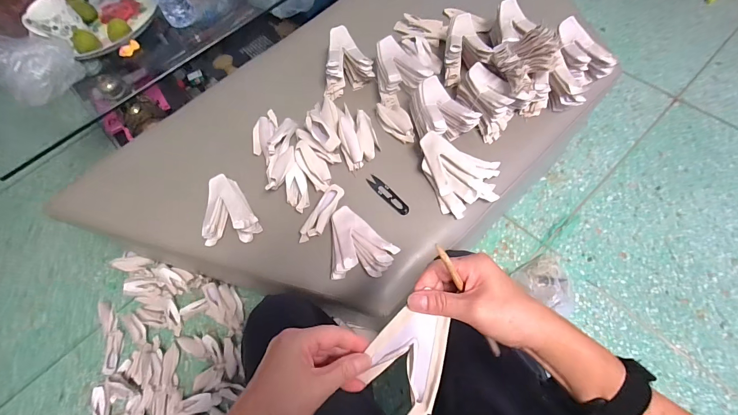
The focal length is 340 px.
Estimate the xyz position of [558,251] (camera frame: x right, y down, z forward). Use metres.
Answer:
(0.511, 0.118, 0.923)

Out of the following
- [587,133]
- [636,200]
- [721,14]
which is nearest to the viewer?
[636,200]

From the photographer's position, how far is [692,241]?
0.917m

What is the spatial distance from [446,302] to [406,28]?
699mm

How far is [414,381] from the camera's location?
0.306 meters

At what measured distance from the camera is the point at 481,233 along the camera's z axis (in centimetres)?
94.6

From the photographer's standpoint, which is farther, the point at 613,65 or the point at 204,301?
the point at 204,301

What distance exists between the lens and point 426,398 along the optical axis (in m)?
0.295

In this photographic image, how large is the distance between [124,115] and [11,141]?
0.571m

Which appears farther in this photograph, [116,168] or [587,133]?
[587,133]

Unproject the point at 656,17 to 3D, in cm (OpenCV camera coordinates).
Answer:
(111.5, -73.6, 132.8)

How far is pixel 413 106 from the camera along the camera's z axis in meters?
0.658

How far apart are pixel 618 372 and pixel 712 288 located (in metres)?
0.910

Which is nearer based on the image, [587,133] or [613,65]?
[613,65]

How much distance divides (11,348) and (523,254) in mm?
1354

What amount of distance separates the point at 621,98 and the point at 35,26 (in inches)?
63.49

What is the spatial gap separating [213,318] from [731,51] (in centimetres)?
188.1

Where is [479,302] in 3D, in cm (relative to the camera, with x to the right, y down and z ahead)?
(9.1, 7.8, 28.0)

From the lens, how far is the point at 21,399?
83.2 cm

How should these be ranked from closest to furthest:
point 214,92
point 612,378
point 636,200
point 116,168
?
1. point 612,378
2. point 116,168
3. point 214,92
4. point 636,200

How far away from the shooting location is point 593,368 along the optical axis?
265mm

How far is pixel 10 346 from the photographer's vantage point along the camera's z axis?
876 mm

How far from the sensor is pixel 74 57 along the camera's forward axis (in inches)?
28.27
